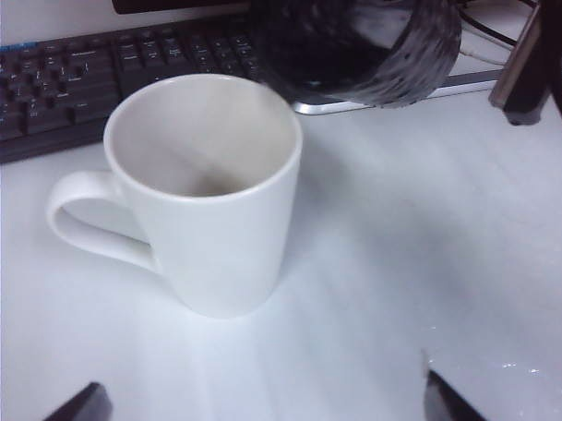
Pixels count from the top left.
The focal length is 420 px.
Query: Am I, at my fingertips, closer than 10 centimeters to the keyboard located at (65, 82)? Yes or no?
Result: No
